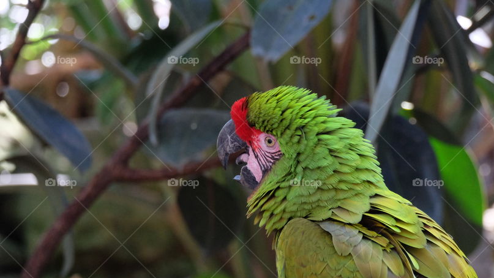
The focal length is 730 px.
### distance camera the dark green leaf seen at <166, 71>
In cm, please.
Approximately 83.0 cm.

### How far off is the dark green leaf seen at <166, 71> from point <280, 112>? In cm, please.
Approximately 22.6 cm.

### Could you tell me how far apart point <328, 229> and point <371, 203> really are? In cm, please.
Approximately 4.8 cm.

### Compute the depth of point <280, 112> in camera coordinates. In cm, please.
Approximately 65.7 cm.

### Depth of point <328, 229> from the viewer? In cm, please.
Approximately 63.1 cm.

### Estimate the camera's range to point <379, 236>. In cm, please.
Approximately 62.8 cm.

